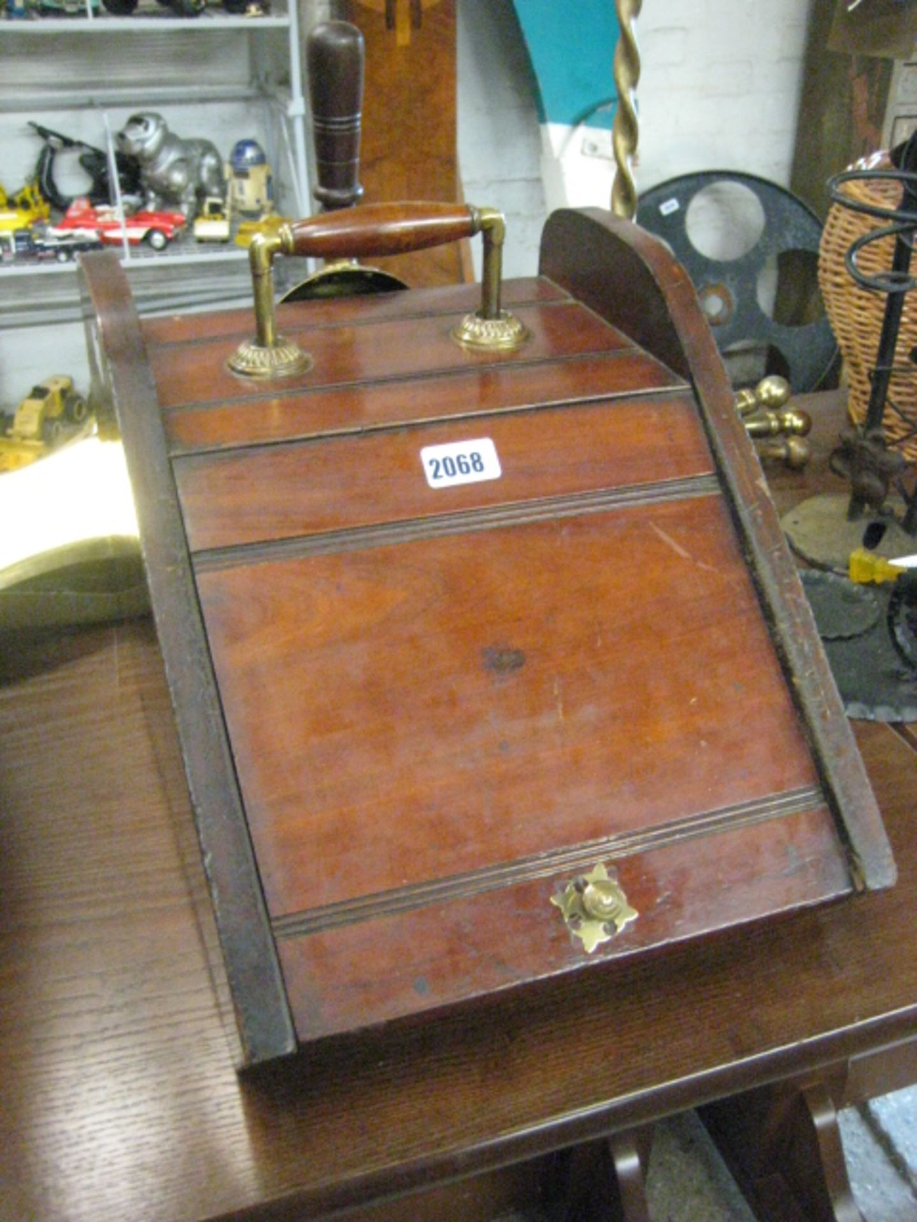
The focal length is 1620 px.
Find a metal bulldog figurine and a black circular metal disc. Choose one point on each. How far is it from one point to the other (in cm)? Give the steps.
Metal bulldog figurine: pixel (171, 164), depth ≈ 181.7 cm
Black circular metal disc: pixel (745, 270), depth ≈ 181.6 cm
Difference in the image plane ≈ 65.2 cm
Depth difference = 181.7 − 181.6 = 0.1 cm
Straight-line distance = √(difference in the image plane² + depth difference²) = √(65.2² + 0.1²) = 65.2 cm
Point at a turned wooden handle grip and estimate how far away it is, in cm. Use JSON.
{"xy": [381, 229], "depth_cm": 98.5}
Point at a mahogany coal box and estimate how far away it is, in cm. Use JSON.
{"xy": [474, 627], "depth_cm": 91.0}
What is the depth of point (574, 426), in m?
0.971
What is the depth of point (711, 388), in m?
0.984
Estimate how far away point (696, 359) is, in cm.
98.9
